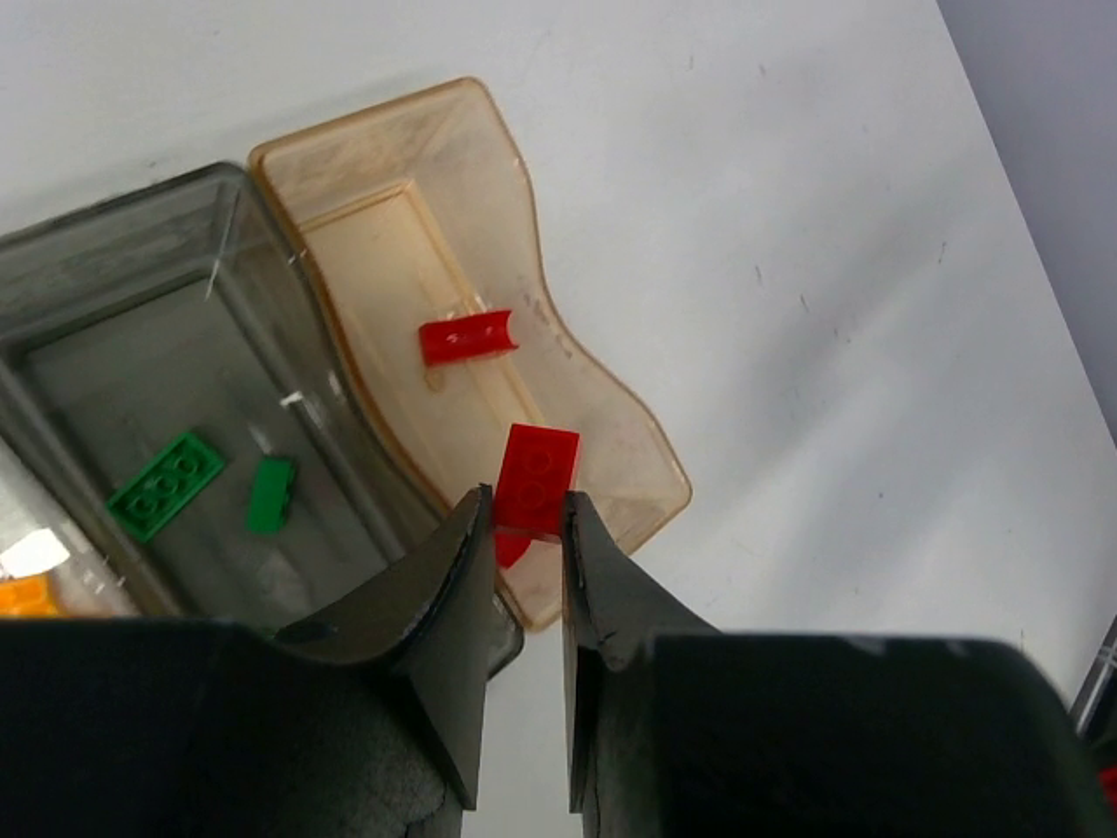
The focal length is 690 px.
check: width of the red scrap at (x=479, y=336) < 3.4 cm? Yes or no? yes
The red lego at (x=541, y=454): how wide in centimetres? 1.6 cm
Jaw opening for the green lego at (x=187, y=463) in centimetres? 1.6 cm
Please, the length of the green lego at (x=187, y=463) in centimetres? 3.3 cm
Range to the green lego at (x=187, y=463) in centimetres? 21.4 cm
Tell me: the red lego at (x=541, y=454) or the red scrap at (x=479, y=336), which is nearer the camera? the red lego
